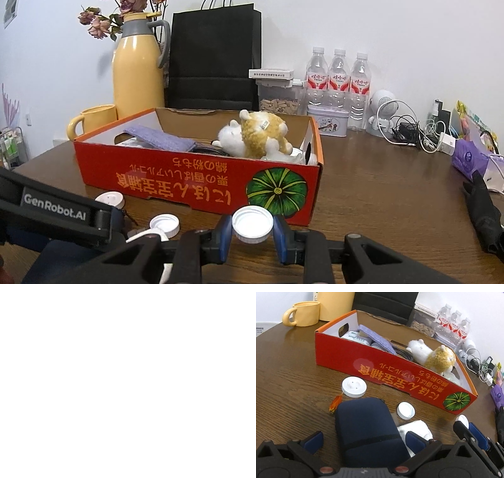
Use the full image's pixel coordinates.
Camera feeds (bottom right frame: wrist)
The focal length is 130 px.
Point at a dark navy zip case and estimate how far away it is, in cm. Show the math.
Pixel: (365, 428)
Edges: (338, 439), (397, 428)
Apparent span = √((397 − 338)² + (439 − 428)²) = 60 px
Real span ≈ 6.9 cm
Depth = focal length × real span ÷ apparent span = 130 × 6.9 ÷ 60 = 14.9 cm
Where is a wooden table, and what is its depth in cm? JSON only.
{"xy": [279, 388], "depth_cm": 18.1}
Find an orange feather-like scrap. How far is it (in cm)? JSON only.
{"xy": [335, 404], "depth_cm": 17.9}
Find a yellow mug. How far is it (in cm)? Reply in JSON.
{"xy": [303, 313], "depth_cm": 30.2}
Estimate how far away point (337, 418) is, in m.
0.153
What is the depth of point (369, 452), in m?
0.120
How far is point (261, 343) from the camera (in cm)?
25.1
